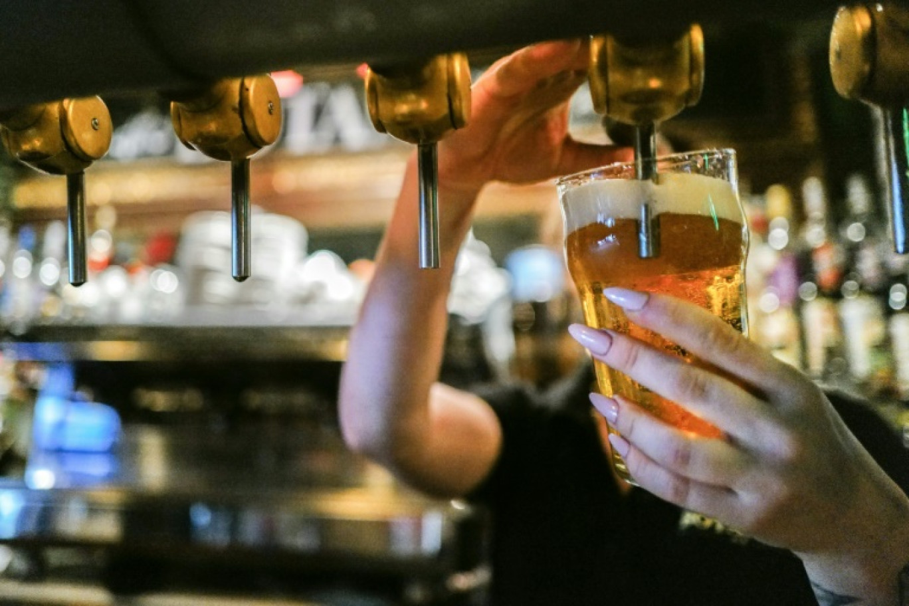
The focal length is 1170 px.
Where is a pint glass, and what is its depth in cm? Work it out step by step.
Pixel: (677, 259)
Edges: (631, 480), (664, 158)
Span in pixels = √((664 − 631)² + (480 − 158)²) = 324 px
True span ≈ 15.9 cm
Distance = focal length × true span ÷ span in pixels = 1170 × 15.9 ÷ 324 = 57.4 cm
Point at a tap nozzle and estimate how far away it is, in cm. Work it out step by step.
Pixel: (646, 97)
Edges: (641, 257), (648, 37)
Span in pixels = √((648 − 641)² + (257 − 37)²) = 220 px
True span ≈ 9.2 cm
Distance = focal length × true span ÷ span in pixels = 1170 × 9.2 ÷ 220 = 48.9 cm
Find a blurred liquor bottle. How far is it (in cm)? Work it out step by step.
Pixel: (866, 294)
Edges: (856, 175), (872, 396)
Span in pixels = √((872 − 856)² + (396 − 175)²) = 222 px
True span ≈ 27.1 cm
Distance = focal length × true span ÷ span in pixels = 1170 × 27.1 ÷ 222 = 142.8 cm
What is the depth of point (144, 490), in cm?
178.1
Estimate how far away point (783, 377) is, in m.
0.541
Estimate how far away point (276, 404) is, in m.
1.971
